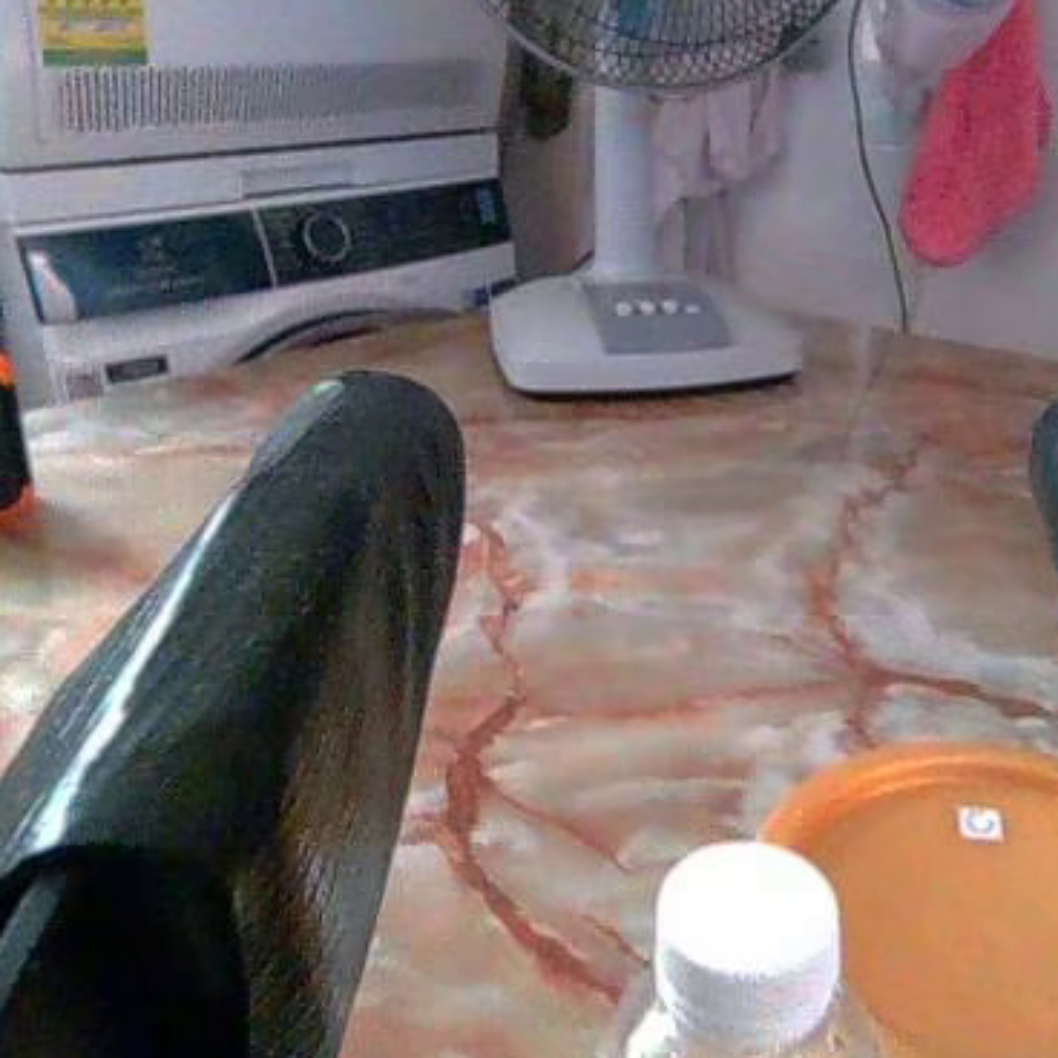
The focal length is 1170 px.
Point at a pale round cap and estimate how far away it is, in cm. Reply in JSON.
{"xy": [751, 938], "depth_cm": 18.4}
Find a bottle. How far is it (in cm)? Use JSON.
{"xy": [743, 996], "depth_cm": 18.0}
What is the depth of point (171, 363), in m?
1.023
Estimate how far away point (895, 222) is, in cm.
112.2
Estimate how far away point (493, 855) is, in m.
0.382
